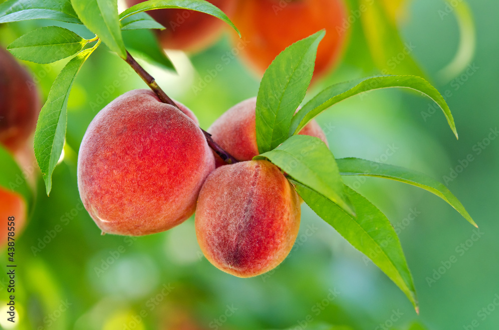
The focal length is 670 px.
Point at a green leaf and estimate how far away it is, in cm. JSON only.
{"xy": [362, 87], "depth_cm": 31.0}
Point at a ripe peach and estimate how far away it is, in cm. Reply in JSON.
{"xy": [141, 165], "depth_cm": 31.9}
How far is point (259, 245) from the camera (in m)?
0.319
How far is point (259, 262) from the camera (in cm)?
32.3
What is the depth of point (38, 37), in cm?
31.9
